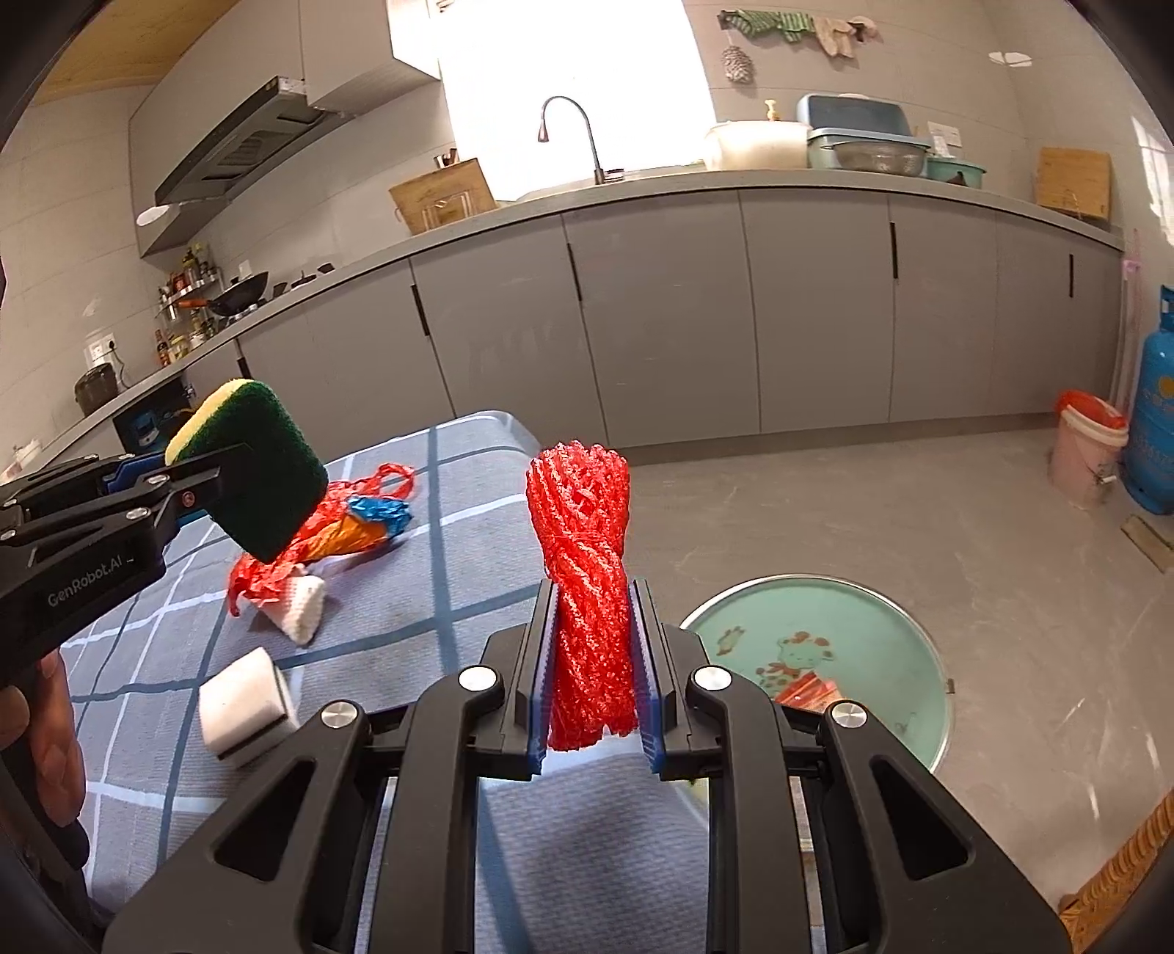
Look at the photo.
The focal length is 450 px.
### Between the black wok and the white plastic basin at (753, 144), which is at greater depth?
the black wok

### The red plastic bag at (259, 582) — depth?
approx. 9.0 inches

